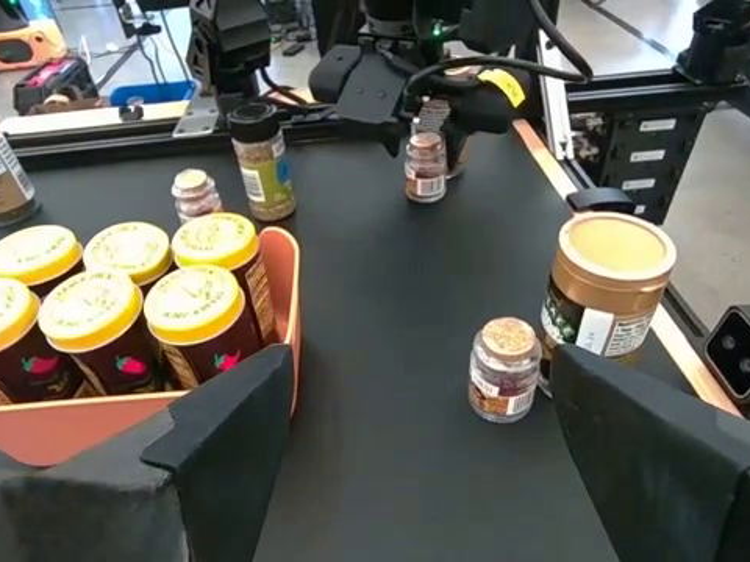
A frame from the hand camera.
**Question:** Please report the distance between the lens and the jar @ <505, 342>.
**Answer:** 11.4in

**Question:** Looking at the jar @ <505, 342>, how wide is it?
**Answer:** 1.5in

